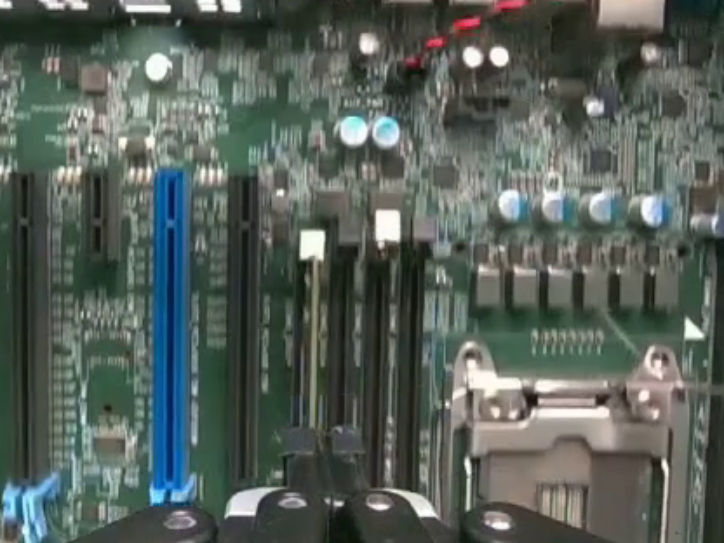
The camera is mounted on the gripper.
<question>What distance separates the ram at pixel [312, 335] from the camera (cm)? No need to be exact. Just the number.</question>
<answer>20</answer>
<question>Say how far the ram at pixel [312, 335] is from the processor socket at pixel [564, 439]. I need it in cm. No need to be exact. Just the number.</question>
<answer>8</answer>
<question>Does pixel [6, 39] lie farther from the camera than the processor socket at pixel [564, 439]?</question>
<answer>No.</answer>
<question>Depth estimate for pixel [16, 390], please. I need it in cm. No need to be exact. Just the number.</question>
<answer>19</answer>
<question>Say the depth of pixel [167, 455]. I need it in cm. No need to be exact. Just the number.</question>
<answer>19</answer>
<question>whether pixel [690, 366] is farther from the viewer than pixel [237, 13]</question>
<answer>Yes.</answer>
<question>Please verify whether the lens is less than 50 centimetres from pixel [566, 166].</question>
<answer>Yes.</answer>
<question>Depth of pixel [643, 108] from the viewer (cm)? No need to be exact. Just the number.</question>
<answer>21</answer>
